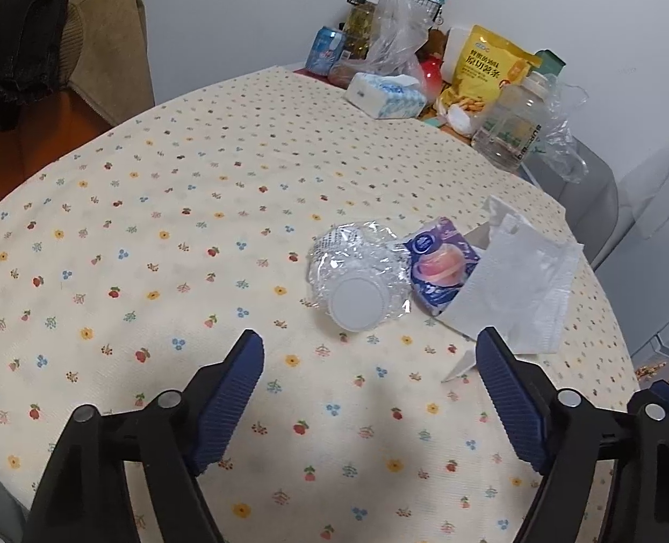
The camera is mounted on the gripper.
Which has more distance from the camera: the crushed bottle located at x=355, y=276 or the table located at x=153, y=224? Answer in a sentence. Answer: Of the table located at x=153, y=224 and the crushed bottle located at x=355, y=276, the more remote from the camera is the table.
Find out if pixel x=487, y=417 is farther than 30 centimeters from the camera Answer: no
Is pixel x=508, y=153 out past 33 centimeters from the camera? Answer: yes
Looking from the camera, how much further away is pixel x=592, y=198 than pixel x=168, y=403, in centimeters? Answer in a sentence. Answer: Pixel x=592, y=198 sits deeper in the scene than pixel x=168, y=403, by 80.4 centimeters.
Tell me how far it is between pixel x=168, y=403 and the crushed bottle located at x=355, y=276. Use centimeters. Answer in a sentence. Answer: The direct distance between pixel x=168, y=403 and the crushed bottle located at x=355, y=276 works out to 11.9 centimeters.
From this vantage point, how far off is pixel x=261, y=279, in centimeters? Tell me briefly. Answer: Measured from the camera, pixel x=261, y=279 is 20.9 centimeters away.
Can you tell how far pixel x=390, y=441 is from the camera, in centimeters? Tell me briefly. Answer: Pixel x=390, y=441 has a depth from the camera of 16.1 centimeters.
